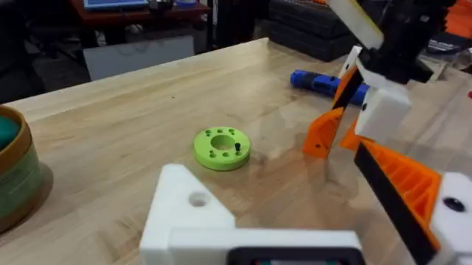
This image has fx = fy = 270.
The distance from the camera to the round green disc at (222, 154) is 40 centimetres.
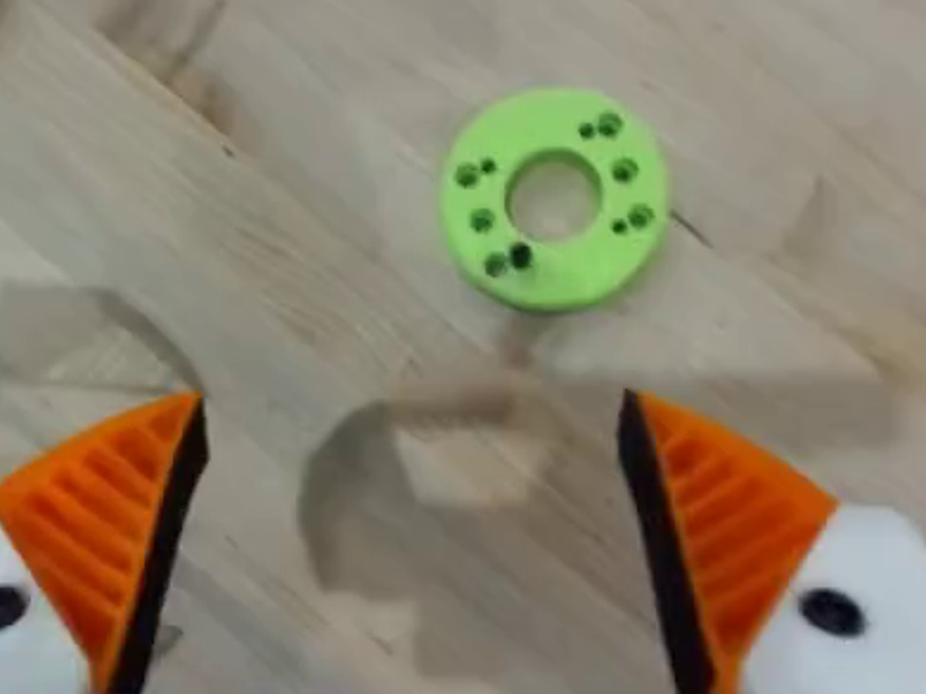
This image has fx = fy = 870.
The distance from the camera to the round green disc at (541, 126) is 34 centimetres.
